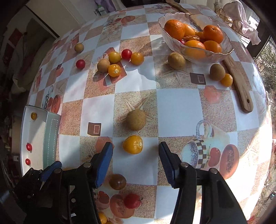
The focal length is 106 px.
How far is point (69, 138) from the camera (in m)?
0.167
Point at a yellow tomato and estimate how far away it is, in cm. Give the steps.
Location: (132, 144)
Edge pixels: (122, 145), (143, 145)
Span in the image = 143 - 122 = 21 px
True span ≈ 2.4 cm
Depth = focal length · true span / span in the image = 106 · 2.4 / 21 = 12.1 cm
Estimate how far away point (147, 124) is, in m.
0.140
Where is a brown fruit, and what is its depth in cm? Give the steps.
Location: (135, 119)
Edge pixels: (132, 110), (140, 130)
Span in the image = √((140 - 132)² + (130 - 110)²) = 22 px
True span ≈ 2.5 cm
Depth = focal length · true span / span in the image = 106 · 2.5 / 22 = 12.0 cm
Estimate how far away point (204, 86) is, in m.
0.129
